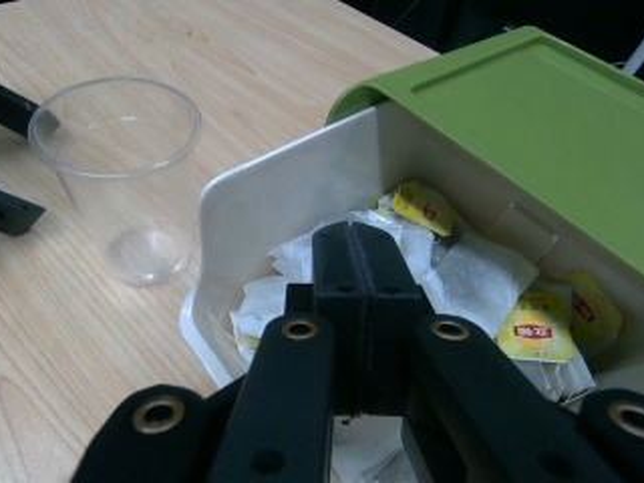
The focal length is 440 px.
If the camera rolled a full turn around its lens axis, which side of the image would the cup be on, right or left?
left

If a printer prints this photo starting from its top edge, which of the cup or the yellow tag @ 532,339 gets printed first?
the cup

Does nudging the yellow tag @ 532,339 on its left side, as the camera sees it, move it farther or closer, relative to the cup?
farther

Trimming the picture strip by strip from its top, does the cup survive longer than the yellow tag @ 532,339?
no

